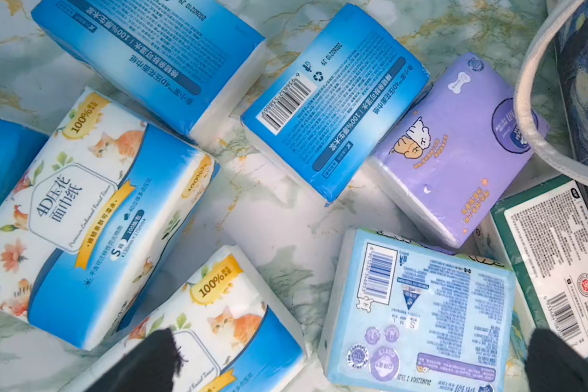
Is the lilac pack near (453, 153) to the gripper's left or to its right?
For the lilac pack near (453, 153), it's right.
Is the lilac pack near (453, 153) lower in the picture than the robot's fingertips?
No.
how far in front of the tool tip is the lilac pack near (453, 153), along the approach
About 19.7 cm, forward only.
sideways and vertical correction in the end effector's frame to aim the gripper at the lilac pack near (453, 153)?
Move 8.7 cm to the right and 5.3 cm down.
